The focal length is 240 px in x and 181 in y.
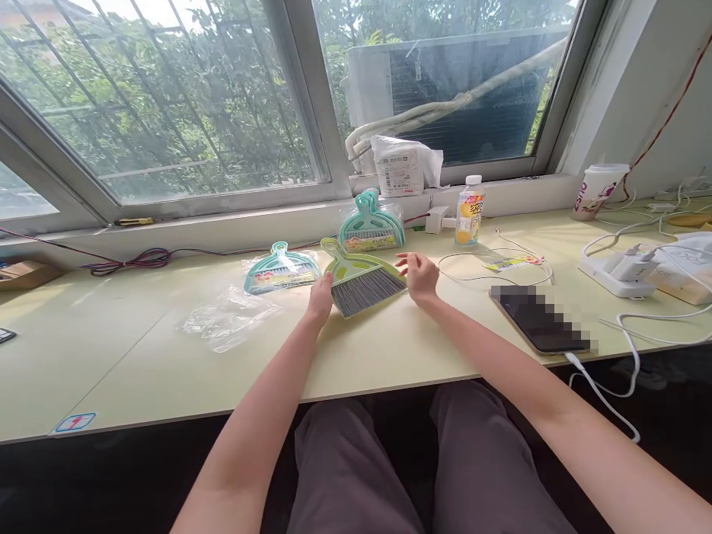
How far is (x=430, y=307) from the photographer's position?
367 millimetres

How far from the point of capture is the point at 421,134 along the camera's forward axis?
780 millimetres

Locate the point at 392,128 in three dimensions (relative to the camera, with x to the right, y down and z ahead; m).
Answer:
(0.117, -0.577, 0.754)

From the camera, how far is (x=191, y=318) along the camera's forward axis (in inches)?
19.41

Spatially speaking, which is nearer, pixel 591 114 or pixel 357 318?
pixel 357 318

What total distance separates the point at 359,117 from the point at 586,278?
89.3cm

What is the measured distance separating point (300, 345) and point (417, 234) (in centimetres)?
54.5

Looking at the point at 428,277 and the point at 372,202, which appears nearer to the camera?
the point at 428,277

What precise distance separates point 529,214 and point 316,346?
884 millimetres

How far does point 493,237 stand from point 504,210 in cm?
22.7

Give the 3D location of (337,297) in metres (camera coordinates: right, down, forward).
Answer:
(-0.031, 0.072, 0.434)

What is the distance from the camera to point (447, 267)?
543mm

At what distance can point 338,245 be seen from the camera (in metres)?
0.501

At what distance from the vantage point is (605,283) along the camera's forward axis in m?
0.414

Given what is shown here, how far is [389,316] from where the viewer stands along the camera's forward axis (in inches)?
16.50

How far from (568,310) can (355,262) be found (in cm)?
39.4

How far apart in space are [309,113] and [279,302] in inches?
24.97

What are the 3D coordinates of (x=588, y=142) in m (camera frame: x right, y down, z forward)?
(0.669, -0.476, 0.647)

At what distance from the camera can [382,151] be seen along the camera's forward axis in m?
0.624

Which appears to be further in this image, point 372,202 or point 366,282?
point 372,202

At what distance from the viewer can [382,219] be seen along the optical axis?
24.43 inches
